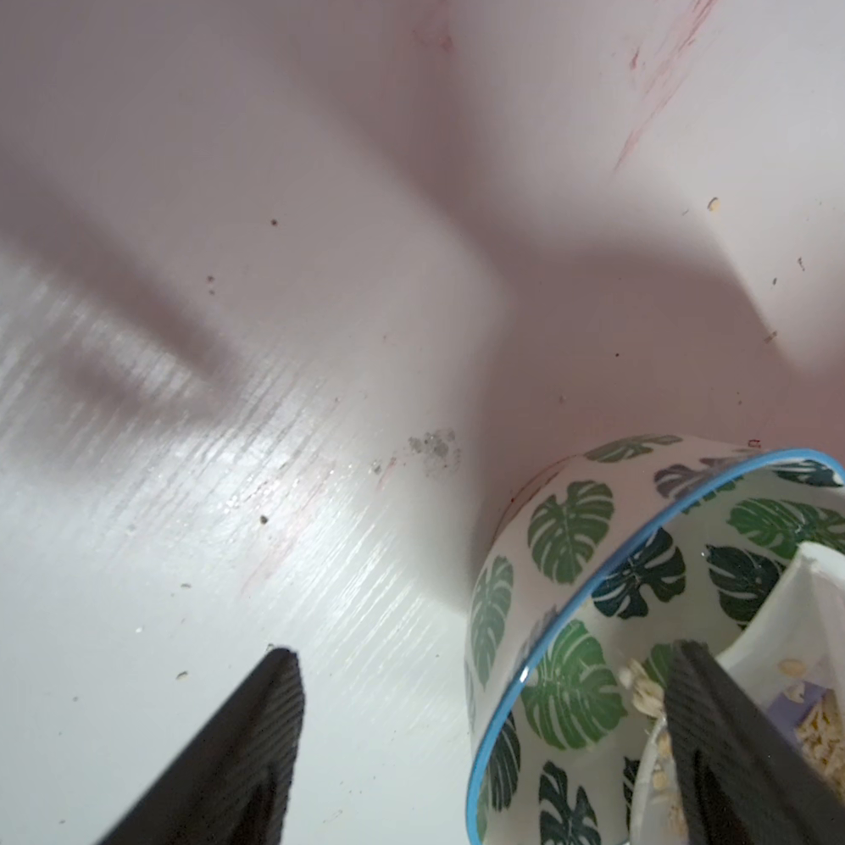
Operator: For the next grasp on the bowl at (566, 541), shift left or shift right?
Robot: right
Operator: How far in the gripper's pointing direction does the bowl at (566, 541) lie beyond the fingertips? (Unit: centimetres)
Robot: about 2.8 centimeters
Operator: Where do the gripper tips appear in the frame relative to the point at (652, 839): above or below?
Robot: above
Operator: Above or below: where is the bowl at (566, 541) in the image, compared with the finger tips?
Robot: above
